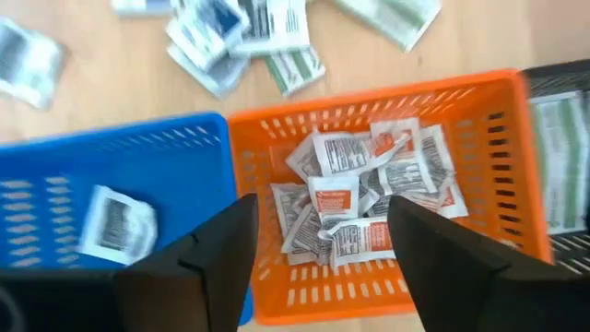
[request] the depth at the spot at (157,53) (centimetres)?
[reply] 21.6
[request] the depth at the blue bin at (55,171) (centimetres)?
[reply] 20.5
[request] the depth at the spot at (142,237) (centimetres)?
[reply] 21.1
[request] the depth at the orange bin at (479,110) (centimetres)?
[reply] 17.0
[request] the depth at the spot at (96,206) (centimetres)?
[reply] 21.5
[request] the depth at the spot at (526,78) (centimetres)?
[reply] 15.2
